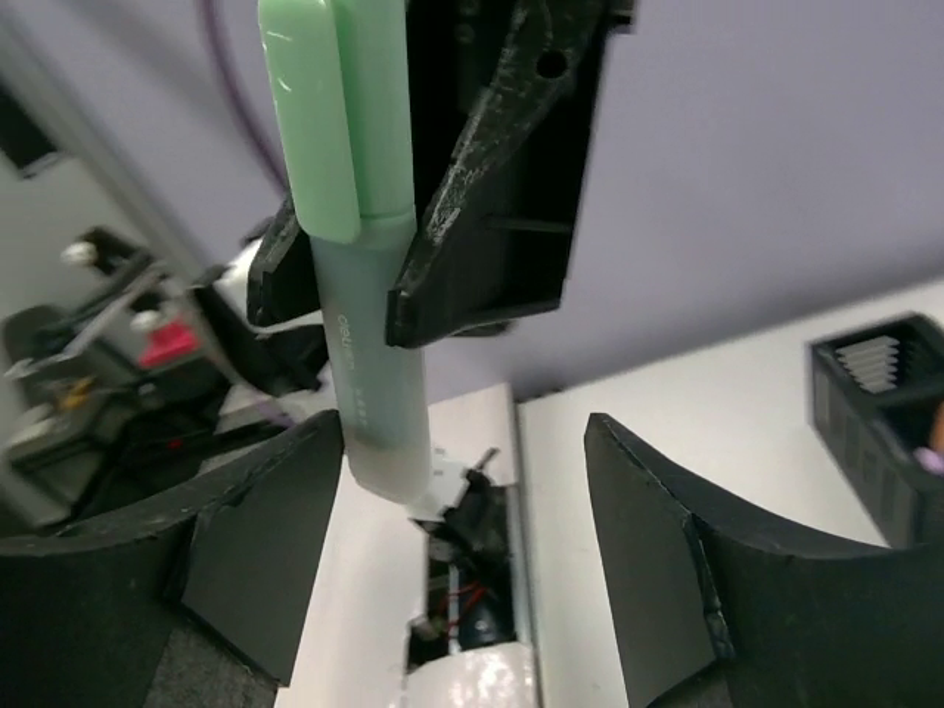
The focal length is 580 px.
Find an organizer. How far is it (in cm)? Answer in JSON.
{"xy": [885, 406], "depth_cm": 51.1}
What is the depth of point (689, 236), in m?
0.76
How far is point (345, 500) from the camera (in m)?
0.85
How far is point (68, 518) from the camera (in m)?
2.42
